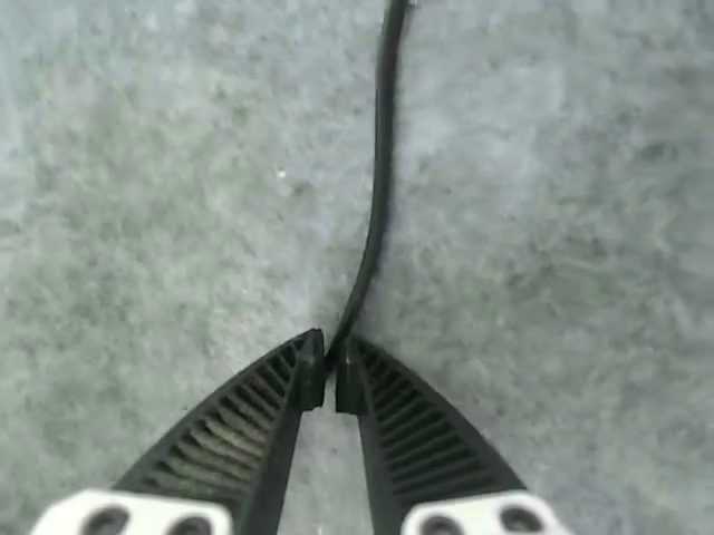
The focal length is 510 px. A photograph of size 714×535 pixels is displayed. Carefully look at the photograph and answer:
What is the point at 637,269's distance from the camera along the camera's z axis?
126 mm

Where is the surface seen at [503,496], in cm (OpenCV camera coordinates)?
(2.3, 3.6, 7.7)

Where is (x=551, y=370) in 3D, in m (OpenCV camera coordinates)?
(0.053, 0.029, 0.134)

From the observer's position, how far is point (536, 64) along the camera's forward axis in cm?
12.5

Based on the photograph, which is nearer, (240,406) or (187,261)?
(240,406)

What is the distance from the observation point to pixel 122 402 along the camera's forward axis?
0.158m

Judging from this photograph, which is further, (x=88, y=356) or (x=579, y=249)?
(x=88, y=356)

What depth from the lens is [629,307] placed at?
128mm

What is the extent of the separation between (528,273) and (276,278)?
0.070 meters

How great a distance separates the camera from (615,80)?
119 millimetres

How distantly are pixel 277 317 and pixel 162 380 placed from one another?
1.66 inches

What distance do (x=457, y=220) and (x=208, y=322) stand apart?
3.11 inches

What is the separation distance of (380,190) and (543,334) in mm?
58

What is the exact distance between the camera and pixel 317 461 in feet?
0.483

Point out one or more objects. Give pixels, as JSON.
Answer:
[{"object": "thin black cord", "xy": [380, 190]}]

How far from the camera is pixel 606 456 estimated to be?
132 mm

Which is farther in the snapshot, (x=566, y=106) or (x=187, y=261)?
(x=187, y=261)

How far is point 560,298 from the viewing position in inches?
5.20
